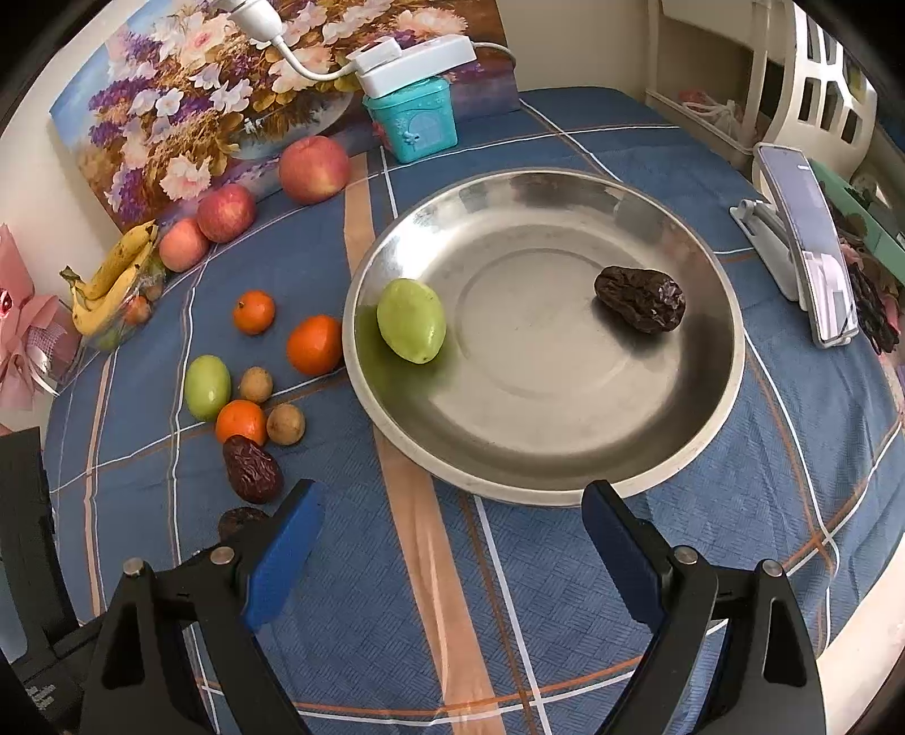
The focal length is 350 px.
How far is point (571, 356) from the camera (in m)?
0.191
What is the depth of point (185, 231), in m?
0.303
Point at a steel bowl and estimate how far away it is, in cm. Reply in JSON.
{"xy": [542, 396], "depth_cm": 18.4}
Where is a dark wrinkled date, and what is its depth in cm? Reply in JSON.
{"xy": [649, 299], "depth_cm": 16.6}
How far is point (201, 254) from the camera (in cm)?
33.4
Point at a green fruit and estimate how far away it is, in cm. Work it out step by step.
Pixel: (410, 310)
Edges: (397, 354), (425, 285)
Size in the image = √((425 − 397)² + (354 − 285)²) = 74 px
True size ≈ 4.3 cm
Depth = focal length × true size / size in the image = 350 × 4.3 / 74 = 20.3 cm
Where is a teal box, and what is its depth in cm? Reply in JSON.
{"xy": [416, 123], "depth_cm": 27.3}
